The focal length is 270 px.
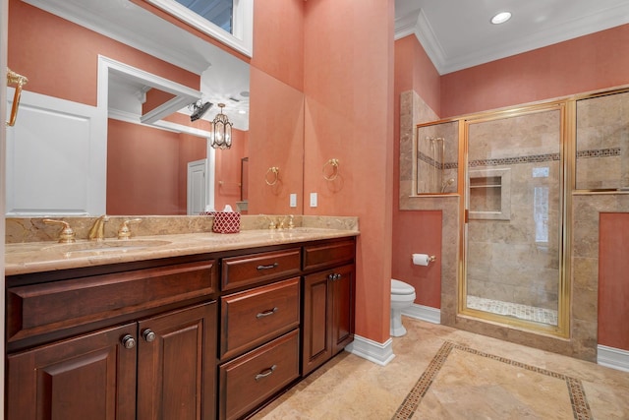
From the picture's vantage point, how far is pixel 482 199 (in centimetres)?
285

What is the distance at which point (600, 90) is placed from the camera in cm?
205

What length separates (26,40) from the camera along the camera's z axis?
1155 millimetres

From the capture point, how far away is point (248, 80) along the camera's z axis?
6.64 ft

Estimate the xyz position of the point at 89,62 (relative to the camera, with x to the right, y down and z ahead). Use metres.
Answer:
(-1.07, -0.70, 1.31)

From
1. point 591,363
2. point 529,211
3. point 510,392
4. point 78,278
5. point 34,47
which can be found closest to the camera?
point 78,278

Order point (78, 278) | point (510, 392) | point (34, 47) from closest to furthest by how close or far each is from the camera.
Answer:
1. point (78, 278)
2. point (34, 47)
3. point (510, 392)

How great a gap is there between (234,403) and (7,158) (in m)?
1.38

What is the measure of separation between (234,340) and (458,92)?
3.62 meters

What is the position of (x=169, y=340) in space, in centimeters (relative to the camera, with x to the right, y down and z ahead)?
(-53, 48, 100)

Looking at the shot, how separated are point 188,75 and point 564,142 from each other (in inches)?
112

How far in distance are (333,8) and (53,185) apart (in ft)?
7.29

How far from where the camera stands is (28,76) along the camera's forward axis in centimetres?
116

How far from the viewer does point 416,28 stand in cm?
274

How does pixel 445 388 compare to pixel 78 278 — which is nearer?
pixel 78 278

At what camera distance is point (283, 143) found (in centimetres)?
230

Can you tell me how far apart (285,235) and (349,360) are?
1.03m

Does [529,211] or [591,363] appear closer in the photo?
[591,363]

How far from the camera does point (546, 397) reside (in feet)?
5.11

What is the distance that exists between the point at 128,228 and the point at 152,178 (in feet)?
1.02

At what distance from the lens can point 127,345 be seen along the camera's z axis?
888 mm

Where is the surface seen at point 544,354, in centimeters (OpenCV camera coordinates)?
(173, 109, 206)

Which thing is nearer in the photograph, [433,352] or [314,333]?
[314,333]
